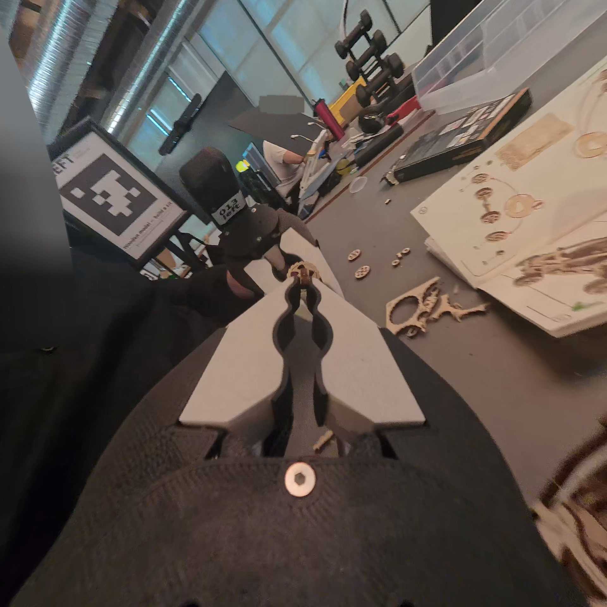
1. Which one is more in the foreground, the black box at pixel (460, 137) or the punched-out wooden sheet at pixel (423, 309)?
the punched-out wooden sheet
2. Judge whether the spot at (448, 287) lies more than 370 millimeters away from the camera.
nope
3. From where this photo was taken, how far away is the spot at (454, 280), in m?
0.224 meters
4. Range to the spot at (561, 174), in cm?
18.1 centimeters
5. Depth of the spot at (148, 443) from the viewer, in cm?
5.9 centimeters
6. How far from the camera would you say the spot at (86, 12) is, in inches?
89.6 inches
